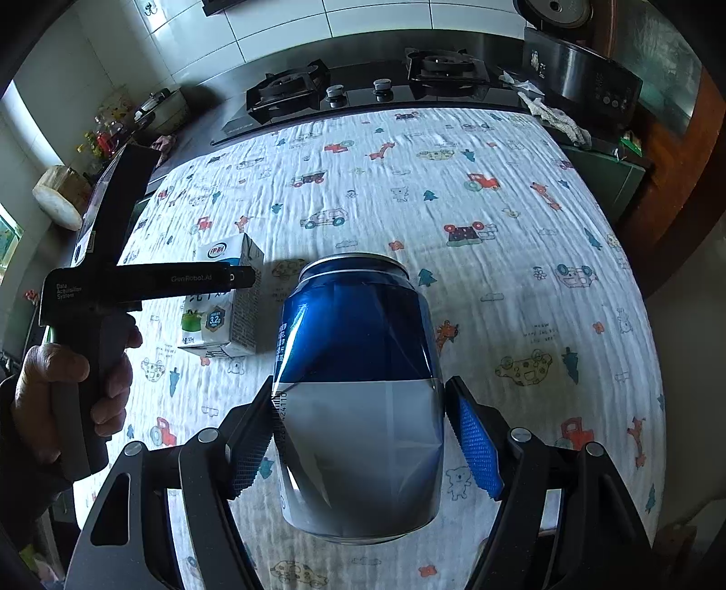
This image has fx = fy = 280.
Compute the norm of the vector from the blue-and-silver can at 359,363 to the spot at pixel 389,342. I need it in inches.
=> 0.5 inches.
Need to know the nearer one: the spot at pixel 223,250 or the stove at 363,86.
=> The spot at pixel 223,250.
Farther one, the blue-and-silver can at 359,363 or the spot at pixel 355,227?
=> The spot at pixel 355,227.
